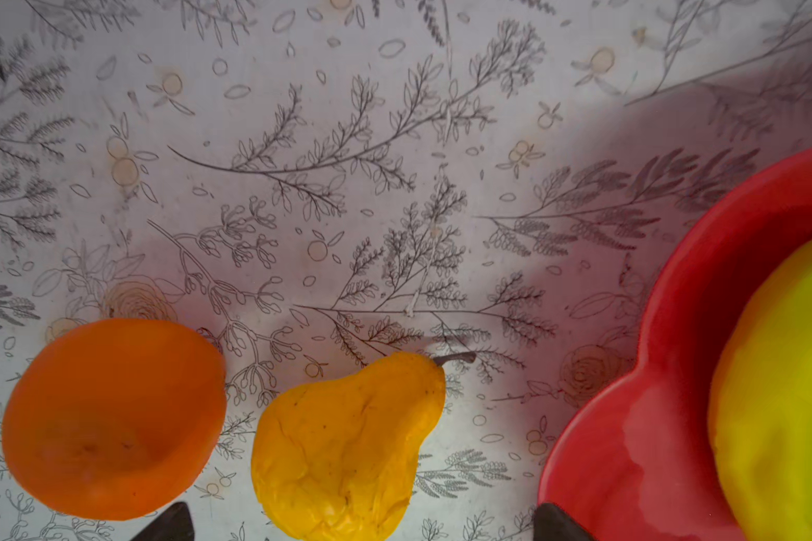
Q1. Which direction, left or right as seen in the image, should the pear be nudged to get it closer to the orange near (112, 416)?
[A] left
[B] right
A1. A

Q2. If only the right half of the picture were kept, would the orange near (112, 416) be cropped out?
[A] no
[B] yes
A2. B

